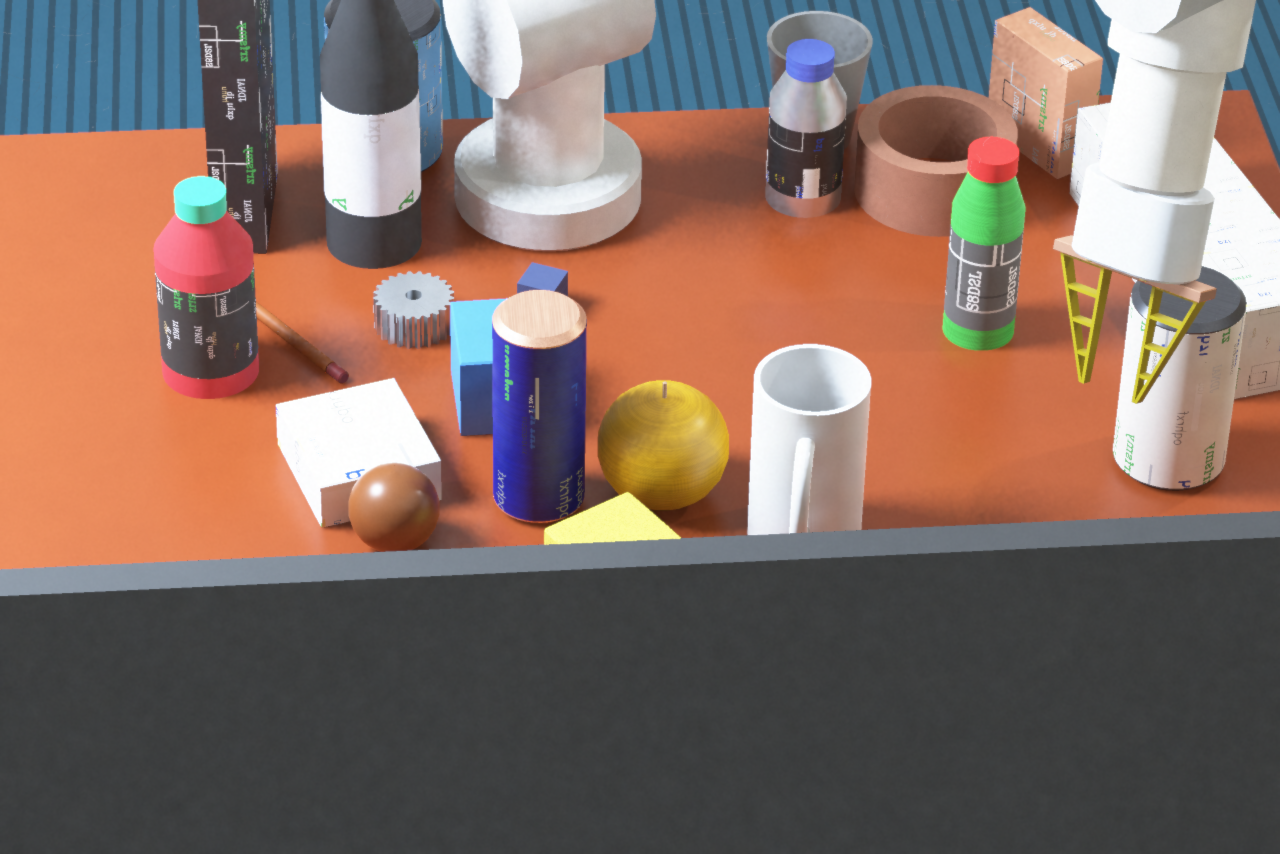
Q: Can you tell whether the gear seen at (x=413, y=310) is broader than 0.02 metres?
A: yes
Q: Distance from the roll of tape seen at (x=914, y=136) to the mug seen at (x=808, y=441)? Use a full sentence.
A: distance from the mug seen at (x=808, y=441) to the roll of tape seen at (x=914, y=136) is roughly 0.44 metres
